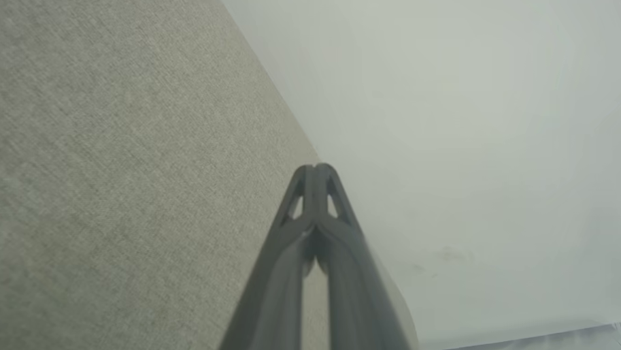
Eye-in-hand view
### How far away from the viewer does point x=214, y=283 sit?
~0.214 metres.

### Which one is farther, camera-wise: point x=143, y=305 or point x=436, y=315?
Point x=436, y=315.

### Please compare point x=477, y=189 and point x=15, y=259 and say which is nearer to the camera.
Point x=15, y=259.

### 0.9 metres — is point x=458, y=157 closer than that to the camera?
Yes.

### Judging from the image, how far is point x=143, y=305 from point x=477, y=189?
~0.717 metres.

### Has point x=396, y=30 got more than 0.3 metres of space between it and the camera?
Yes.

### How far are point x=15, y=259 and point x=458, y=157 from each other?
~0.695 metres.

